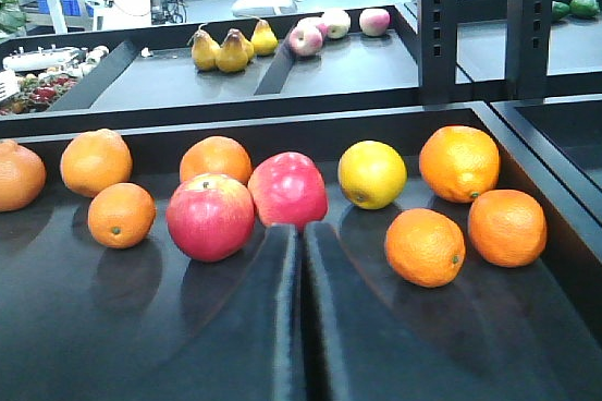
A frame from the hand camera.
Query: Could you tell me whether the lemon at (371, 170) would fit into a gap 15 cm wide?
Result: Yep.
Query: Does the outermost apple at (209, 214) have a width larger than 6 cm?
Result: Yep.
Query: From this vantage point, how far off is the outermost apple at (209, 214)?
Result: 57.0 cm.
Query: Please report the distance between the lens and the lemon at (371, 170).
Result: 64.1 cm.
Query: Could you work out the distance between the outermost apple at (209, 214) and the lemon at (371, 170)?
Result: 19.9 cm.
